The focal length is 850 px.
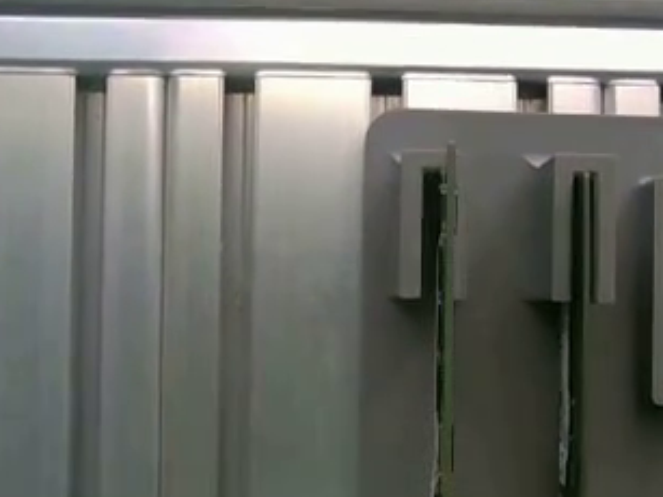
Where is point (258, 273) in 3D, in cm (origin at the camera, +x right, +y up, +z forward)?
(-1.9, -0.7, 22.9)

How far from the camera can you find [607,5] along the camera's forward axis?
9.15 inches

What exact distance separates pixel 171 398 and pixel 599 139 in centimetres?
13.3

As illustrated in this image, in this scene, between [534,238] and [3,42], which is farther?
[3,42]

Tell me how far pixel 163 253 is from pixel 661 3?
0.15m

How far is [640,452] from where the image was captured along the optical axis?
214 millimetres

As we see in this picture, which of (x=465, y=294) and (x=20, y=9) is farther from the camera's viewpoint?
(x=20, y=9)

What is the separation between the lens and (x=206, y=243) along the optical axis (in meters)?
0.23

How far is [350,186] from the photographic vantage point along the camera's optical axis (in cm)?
22.9

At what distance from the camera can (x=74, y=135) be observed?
0.23 meters

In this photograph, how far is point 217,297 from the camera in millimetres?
231

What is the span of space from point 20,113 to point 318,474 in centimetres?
12.5

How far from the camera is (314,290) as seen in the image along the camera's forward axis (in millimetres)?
227

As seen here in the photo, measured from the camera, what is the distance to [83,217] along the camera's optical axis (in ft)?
0.78

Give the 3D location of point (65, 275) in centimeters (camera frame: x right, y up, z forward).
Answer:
(-7.0, -0.7, 23.3)

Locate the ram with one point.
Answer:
[441,385]

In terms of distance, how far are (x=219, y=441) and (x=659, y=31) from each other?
165 millimetres
